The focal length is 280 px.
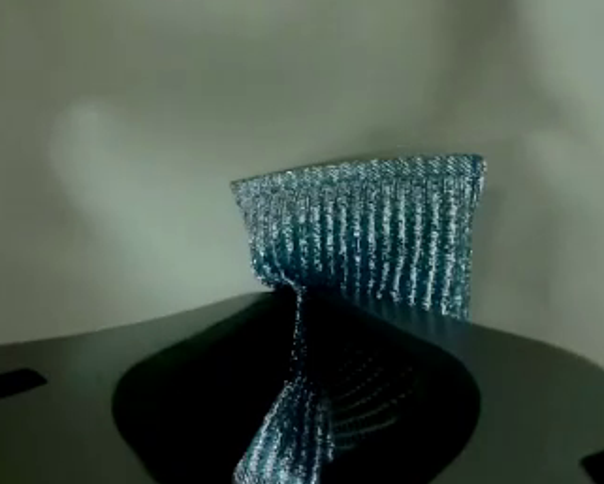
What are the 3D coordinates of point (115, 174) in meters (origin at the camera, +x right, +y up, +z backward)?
(-0.072, 0.022, -0.097)

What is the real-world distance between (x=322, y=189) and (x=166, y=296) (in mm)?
81

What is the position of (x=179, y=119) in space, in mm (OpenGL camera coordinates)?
(-43, 40, -87)

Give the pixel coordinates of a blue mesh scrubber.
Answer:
(365, 228)

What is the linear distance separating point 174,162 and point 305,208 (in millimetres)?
52

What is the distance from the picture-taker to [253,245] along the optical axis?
11.7cm

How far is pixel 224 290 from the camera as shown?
116 mm

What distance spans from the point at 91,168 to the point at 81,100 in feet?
0.089

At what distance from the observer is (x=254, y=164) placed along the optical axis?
0.310 feet

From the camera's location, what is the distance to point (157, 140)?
0.297ft

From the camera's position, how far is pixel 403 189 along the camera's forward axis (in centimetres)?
10.1

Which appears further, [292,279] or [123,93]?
[292,279]

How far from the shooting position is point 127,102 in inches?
3.30

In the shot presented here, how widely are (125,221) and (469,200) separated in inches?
5.35

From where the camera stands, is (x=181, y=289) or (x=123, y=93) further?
(x=181, y=289)

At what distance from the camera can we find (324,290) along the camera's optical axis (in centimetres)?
11.1

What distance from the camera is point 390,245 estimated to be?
105mm
